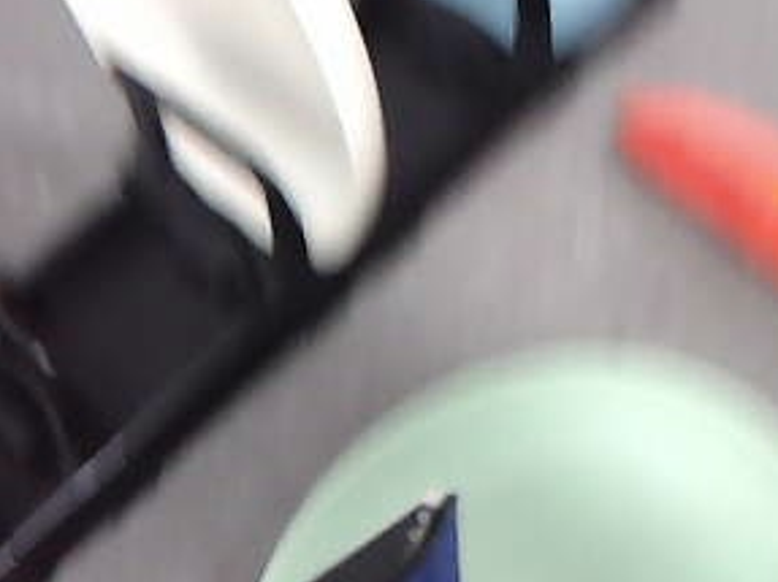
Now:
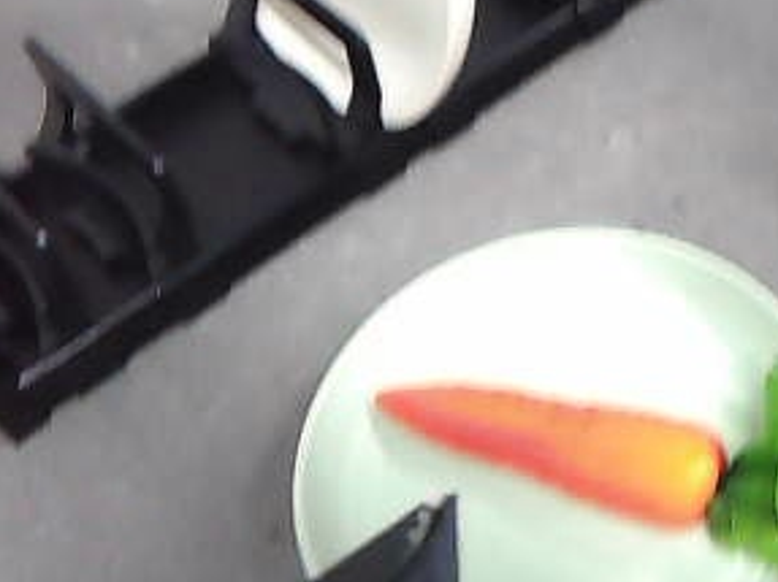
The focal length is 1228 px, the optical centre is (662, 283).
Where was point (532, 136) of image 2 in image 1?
[488, 237]
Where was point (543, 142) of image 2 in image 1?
[501, 242]
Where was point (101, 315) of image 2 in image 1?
[14, 526]
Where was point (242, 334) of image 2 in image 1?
[177, 524]
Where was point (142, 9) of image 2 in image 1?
[51, 129]
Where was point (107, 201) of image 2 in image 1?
[12, 388]
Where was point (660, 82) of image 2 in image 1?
[628, 151]
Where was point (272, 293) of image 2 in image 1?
[208, 469]
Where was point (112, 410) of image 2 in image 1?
out of view
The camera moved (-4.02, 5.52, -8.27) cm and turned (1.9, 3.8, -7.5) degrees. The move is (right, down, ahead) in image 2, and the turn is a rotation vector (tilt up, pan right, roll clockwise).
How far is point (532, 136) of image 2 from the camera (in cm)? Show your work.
Match in image 1: (488, 237)
Lens distortion: small
Corrected for the turn = (488, 237) rotated by (-1.9, -3.8, 7.5) degrees = (409, 249)
Disparity in x = 409 - 532 = -123 px
Pixels from centre = 409 - 662 = -253 px
Depth = (focal length * move right - pixels from centre * move ahead) / disparity = (1228 * (-4.02) - (-253) * (-8.27)) / (-123) = (-4936.56 - 2092.31) / (-123) = -7028.87 / (-123) = 57.1 cm
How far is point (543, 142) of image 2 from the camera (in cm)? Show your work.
Match in image 1: (501, 242)
Lens distortion: small
Corrected for the turn = (501, 242) rotated by (-1.9, -3.8, 7.5) degrees = (422, 256)
Disparity in x = 422 - 543 = -121 px
Pixels from centre = 422 - 662 = -240 px
Depth = (focal length * move right - pixels from centre * move ahead) / disparity = (1228 * (-4.02) - (-240) * (-8.27)) / (-121) = (-4936.56 - 1984.8) / (-121) = -6921.36 / (-121) = 57.2 cm
